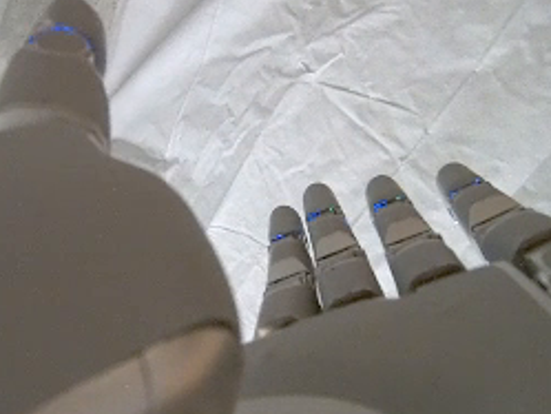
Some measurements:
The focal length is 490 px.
> Is the surface at x=295, y=149 at less than 30 cm from the camera? (Y/N)
N
> distance camera the surface at x=180, y=21
Answer in centimetres. Leave out the unit.
88.6
> Say the depth of the surface at x=341, y=195. Answer in centimetres. Leave out the unit.
67.2
> I'd like to know which is nearer the camera: the surface at x=293, y=147 or the surface at x=16, y=14.
surface at x=293, y=147
> The surface at x=211, y=71 farther than the surface at x=344, y=149 by, in centimetres? Leave out the unit.
17.7
> Q: distance between the surface at x=295, y=149 and the surface at x=341, y=195, in centimetres? Leave out the unit.
9.8
